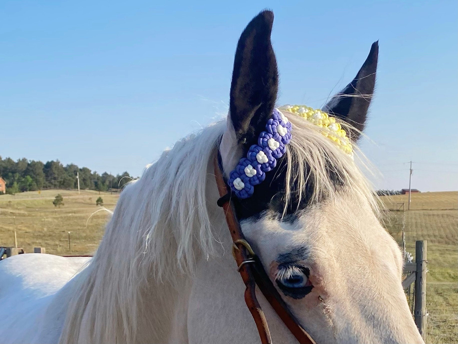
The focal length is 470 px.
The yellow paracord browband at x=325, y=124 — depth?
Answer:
About 75.1 cm.
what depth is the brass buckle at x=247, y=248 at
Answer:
About 62.3 cm.
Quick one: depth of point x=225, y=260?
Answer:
About 66.6 cm.
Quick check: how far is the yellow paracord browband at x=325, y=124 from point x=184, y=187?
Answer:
About 24.8 cm.
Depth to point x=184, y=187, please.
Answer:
About 69.9 cm.
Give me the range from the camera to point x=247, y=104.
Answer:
About 63.6 cm.
